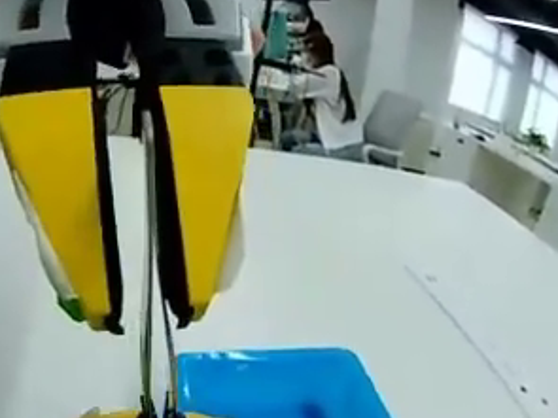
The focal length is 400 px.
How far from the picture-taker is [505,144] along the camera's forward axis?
3.091 m

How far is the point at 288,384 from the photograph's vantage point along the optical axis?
25.5 centimetres

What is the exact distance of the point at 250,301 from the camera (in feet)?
1.215

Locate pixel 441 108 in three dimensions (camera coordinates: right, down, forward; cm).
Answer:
(192.4, -113.1, 426.1)

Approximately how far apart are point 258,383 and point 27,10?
23.8 centimetres

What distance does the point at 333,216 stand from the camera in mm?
624

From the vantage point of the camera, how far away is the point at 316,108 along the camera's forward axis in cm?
227.8

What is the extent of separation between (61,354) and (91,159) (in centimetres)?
23.9

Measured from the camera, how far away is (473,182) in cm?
290.2

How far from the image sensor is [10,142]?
0.065 metres

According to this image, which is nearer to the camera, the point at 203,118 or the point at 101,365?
the point at 203,118

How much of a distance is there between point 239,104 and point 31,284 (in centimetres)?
30.8

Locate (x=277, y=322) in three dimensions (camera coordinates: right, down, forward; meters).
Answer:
(0.001, 0.101, 0.353)

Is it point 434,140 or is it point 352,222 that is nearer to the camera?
point 352,222

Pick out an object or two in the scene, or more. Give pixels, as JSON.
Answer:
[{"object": "tweezers", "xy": [154, 263]}]

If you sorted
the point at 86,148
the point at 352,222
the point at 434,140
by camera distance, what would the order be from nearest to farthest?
the point at 86,148, the point at 352,222, the point at 434,140

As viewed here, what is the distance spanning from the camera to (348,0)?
4.242m

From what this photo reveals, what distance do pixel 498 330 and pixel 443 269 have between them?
5.32 inches
